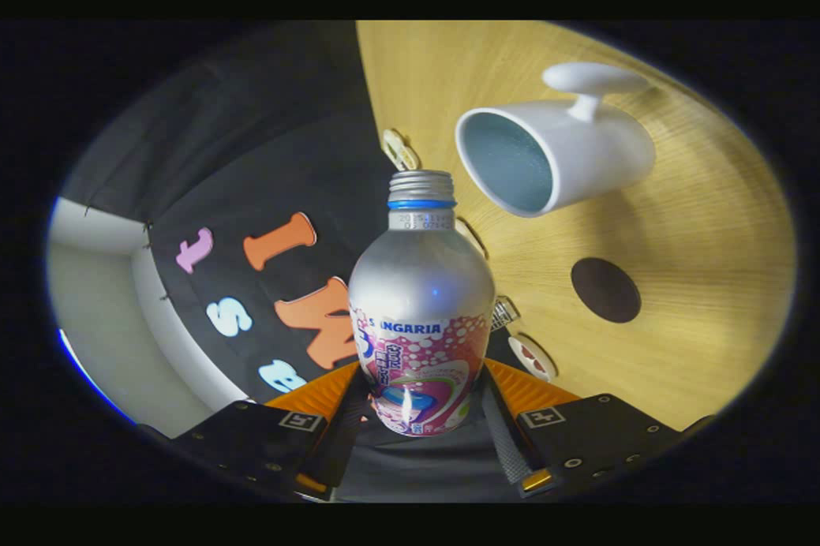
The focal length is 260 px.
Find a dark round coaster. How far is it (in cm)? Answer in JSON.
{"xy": [604, 289], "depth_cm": 20.0}
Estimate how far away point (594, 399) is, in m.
0.07
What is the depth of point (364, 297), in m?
0.10
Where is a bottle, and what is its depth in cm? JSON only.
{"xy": [421, 309], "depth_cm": 9.1}
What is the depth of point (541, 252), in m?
0.29
